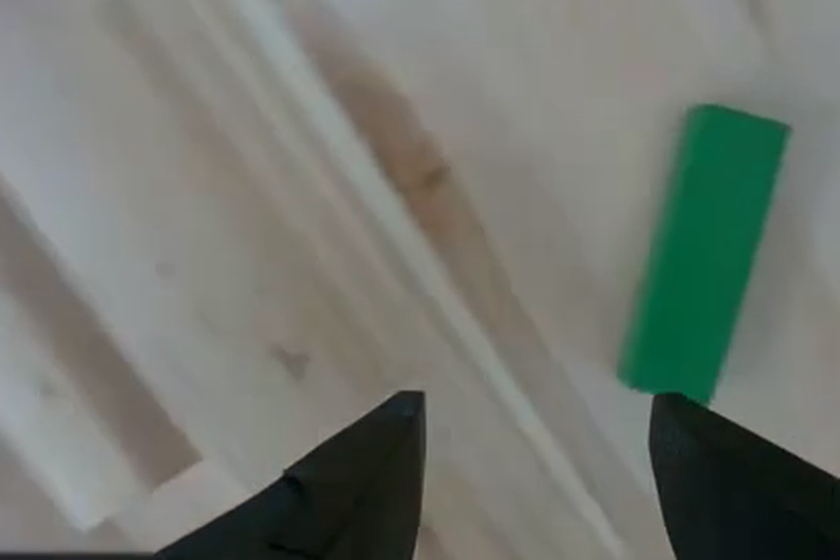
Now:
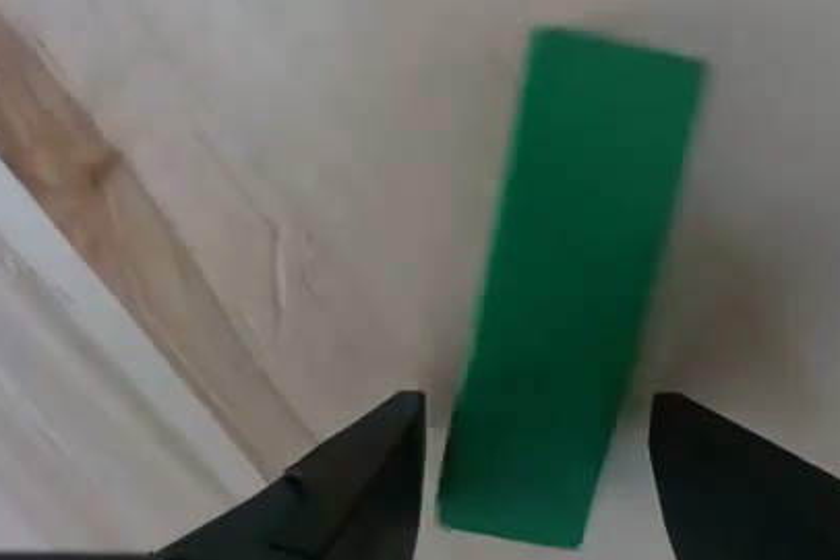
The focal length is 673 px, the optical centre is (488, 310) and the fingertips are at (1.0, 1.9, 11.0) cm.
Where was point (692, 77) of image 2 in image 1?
[780, 139]
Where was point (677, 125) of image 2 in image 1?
[768, 175]
